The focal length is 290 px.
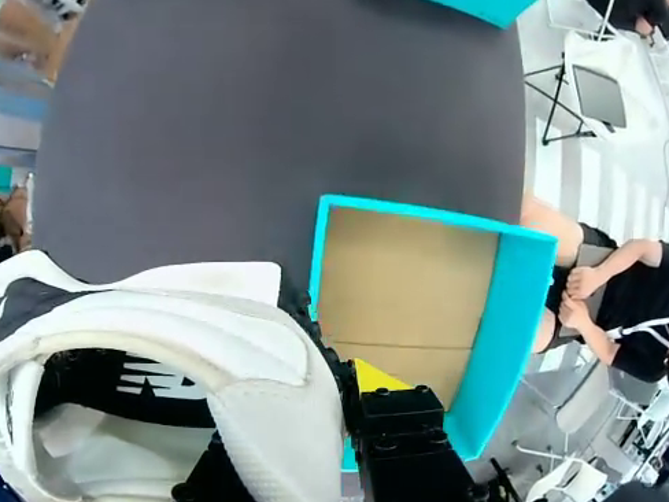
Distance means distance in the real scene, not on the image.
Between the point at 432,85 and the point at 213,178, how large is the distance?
0.36 metres

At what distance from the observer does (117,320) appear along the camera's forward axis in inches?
2.68

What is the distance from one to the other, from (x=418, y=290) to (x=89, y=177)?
0.60 meters

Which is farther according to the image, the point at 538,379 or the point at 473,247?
the point at 538,379

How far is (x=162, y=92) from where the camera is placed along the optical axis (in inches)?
14.09

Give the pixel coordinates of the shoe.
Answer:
[146,372]

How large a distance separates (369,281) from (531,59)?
1.65 m

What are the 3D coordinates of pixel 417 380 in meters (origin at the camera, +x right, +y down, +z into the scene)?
(0.145, 0.225, 0.452)

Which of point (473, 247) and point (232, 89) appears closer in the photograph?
point (232, 89)

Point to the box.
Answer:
(505, 316)

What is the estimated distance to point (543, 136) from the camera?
1166 mm

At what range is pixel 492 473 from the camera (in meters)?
1.58

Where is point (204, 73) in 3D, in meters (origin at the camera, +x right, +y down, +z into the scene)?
(-0.203, -0.281, 0.359)

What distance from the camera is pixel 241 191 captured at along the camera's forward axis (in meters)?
0.39

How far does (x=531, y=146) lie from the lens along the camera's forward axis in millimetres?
1174

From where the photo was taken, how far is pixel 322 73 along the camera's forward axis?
372mm

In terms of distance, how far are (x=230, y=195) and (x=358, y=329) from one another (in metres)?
0.28

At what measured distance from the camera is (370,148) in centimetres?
39.4

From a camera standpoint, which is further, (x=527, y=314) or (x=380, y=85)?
(x=380, y=85)
